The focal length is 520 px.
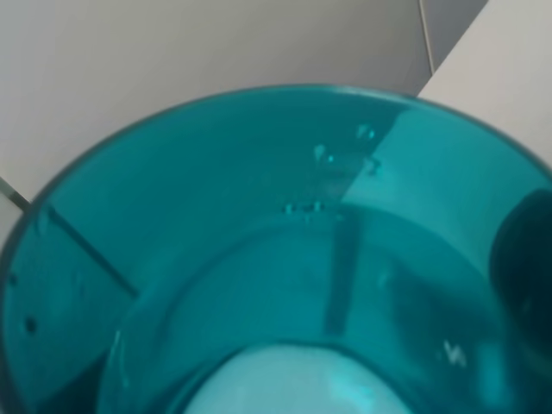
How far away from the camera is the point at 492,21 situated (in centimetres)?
46.1

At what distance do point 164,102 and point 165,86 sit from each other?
12mm

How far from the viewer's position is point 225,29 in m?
0.427

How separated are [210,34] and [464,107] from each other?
0.206 meters

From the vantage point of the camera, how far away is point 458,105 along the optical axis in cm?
40.9

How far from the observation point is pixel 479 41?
450 mm

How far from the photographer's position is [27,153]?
0.347 m

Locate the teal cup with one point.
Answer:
[260,216]

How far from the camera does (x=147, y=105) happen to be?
400mm

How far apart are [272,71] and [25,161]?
0.229 metres

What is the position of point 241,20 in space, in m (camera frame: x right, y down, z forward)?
(-0.027, -0.152, 0.436)

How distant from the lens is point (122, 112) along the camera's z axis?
0.387 m

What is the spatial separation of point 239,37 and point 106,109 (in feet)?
0.432

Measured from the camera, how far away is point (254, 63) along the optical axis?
46.2cm

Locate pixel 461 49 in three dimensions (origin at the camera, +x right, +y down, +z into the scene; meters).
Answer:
(0.159, -0.131, 0.450)
